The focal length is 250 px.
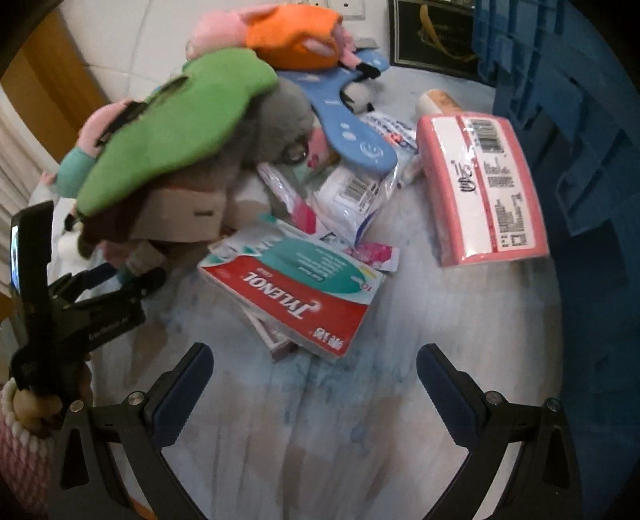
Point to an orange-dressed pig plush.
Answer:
(291, 36)

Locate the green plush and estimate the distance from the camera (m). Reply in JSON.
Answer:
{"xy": [175, 132], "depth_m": 0.121}

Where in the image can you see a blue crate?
(579, 159)

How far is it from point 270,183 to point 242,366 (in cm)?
15.3

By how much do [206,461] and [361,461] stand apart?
0.124 metres

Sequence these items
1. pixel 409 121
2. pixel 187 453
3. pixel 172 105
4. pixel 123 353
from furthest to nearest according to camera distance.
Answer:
1. pixel 409 121
2. pixel 123 353
3. pixel 187 453
4. pixel 172 105

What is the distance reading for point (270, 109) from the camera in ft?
0.525

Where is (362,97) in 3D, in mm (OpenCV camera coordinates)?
(64, -236, 266)

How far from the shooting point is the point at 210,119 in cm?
12.6

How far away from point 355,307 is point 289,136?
0.144 meters

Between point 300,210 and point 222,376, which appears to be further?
point 300,210

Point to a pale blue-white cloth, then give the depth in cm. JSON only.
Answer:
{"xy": [320, 419], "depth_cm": 15.2}

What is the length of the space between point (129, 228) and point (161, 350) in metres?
0.116

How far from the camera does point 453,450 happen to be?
4.88 inches

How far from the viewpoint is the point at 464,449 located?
12.2 centimetres

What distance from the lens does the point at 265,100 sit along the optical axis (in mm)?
155

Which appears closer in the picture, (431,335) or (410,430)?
(410,430)

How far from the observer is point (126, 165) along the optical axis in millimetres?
112

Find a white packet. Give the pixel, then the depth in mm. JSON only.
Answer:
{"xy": [352, 196], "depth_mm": 190}

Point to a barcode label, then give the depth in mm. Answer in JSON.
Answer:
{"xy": [480, 184], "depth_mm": 138}

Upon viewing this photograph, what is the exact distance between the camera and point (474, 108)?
27.6 cm

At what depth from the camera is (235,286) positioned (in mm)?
151

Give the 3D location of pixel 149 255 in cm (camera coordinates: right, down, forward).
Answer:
(-15.2, -1.6, 18.9)
